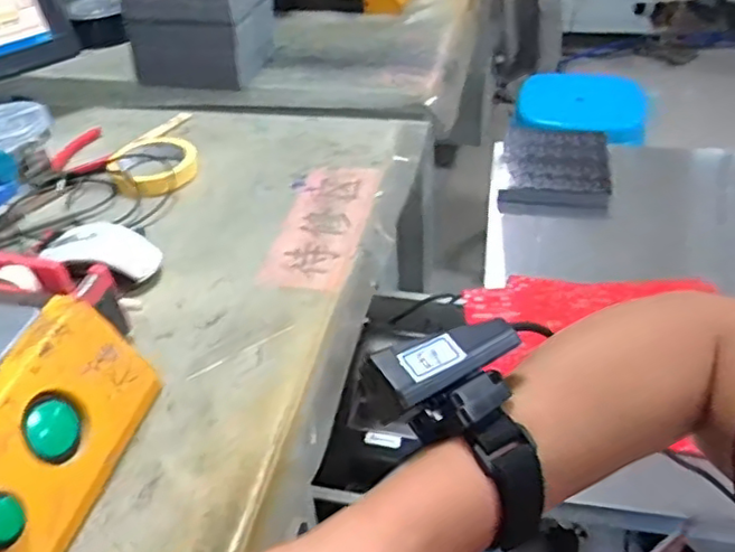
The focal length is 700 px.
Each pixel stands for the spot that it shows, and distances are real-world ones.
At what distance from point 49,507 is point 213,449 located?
0.360 ft

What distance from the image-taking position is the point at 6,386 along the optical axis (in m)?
0.433

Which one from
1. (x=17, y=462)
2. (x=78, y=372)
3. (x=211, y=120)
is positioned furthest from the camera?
(x=211, y=120)

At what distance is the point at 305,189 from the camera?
0.743 m

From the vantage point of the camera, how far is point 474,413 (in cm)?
29.8

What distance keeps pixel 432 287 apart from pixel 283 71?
850 mm

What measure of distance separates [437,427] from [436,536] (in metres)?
0.047

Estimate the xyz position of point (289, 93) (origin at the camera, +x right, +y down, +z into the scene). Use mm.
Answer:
(-105, -246, 928)

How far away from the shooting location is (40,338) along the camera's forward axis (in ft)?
1.516

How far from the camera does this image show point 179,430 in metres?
0.507

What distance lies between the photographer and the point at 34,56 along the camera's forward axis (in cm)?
90.8

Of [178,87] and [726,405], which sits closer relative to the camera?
[726,405]

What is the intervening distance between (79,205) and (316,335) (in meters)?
0.341

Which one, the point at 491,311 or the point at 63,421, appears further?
the point at 491,311

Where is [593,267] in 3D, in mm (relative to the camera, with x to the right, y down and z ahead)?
(303, -12, 937)

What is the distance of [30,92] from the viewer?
1.080 meters

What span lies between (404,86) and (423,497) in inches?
28.42

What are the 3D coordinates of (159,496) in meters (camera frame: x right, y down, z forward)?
(-0.138, 0.146, 0.464)

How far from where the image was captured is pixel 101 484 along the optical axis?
46.2cm

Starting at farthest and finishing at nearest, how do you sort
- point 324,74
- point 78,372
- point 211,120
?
1. point 324,74
2. point 211,120
3. point 78,372

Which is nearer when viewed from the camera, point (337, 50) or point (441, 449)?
point (441, 449)

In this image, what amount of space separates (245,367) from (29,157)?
412 mm

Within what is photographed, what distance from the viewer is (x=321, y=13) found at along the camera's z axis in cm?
115.0
